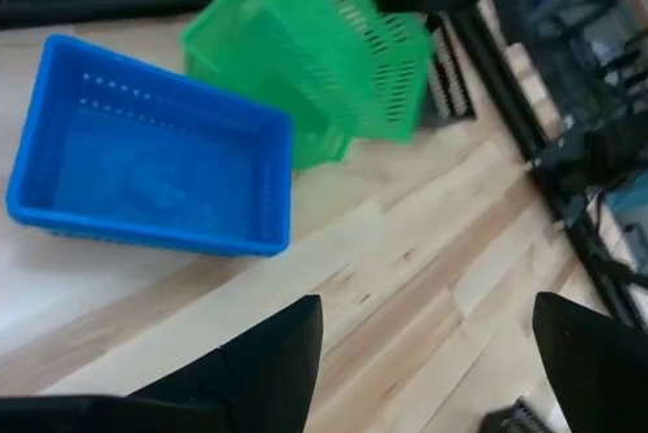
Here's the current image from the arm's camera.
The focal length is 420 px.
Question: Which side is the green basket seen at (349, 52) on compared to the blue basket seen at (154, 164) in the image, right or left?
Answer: Right

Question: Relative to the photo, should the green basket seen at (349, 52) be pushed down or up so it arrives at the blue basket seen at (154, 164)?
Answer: Down

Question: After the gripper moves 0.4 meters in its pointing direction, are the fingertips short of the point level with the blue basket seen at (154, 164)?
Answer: No

